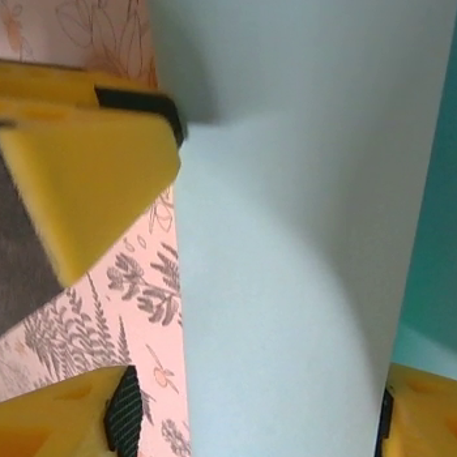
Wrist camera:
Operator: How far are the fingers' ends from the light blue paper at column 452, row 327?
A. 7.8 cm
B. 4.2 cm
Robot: B. 4.2 cm
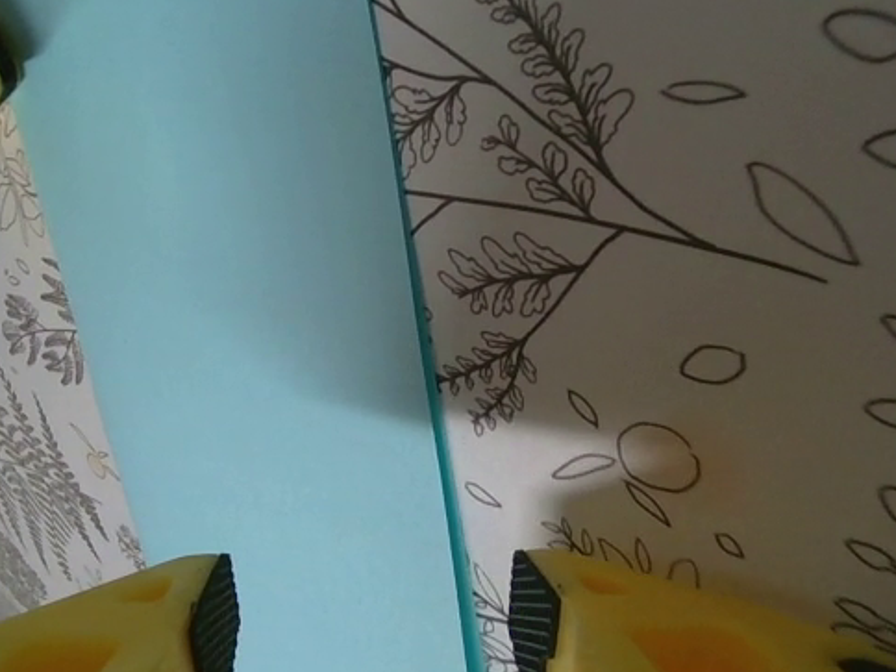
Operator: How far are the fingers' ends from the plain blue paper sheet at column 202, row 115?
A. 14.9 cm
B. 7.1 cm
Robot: B. 7.1 cm
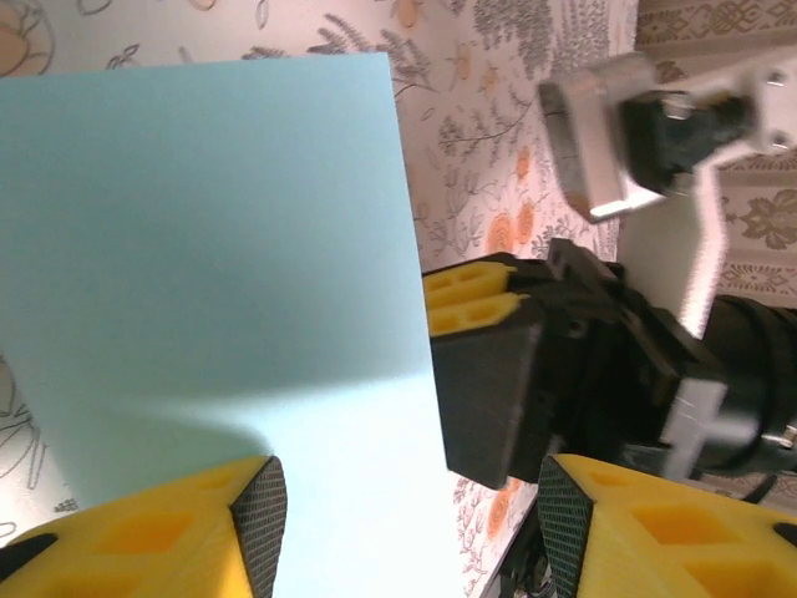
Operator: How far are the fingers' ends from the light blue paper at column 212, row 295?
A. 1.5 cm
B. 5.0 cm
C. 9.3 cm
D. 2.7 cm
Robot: B. 5.0 cm
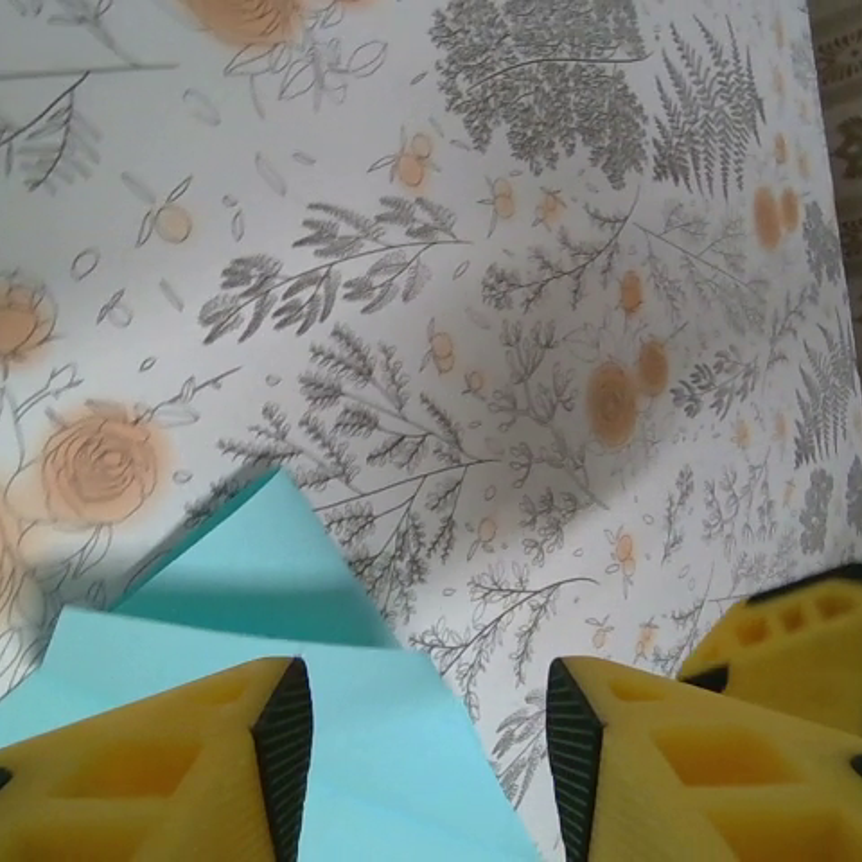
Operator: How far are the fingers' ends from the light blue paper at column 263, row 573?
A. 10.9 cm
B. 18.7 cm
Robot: A. 10.9 cm
